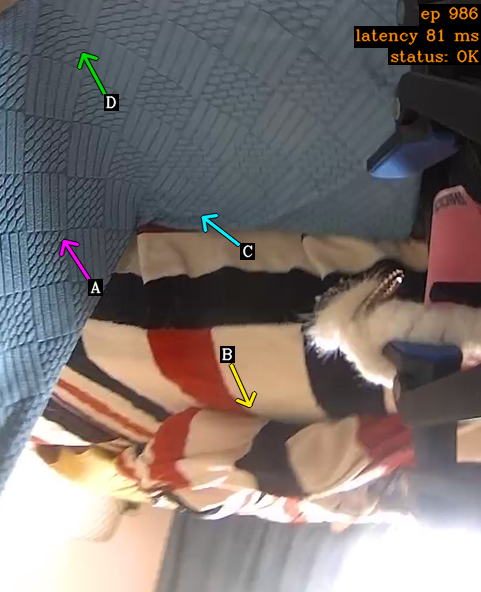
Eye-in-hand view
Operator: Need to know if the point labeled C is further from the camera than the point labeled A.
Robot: yes
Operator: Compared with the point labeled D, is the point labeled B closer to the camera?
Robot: no
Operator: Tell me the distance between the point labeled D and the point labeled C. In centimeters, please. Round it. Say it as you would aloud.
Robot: twenty-six centimetres
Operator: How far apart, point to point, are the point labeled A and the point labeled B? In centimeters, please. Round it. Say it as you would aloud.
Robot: thirty-three centimetres
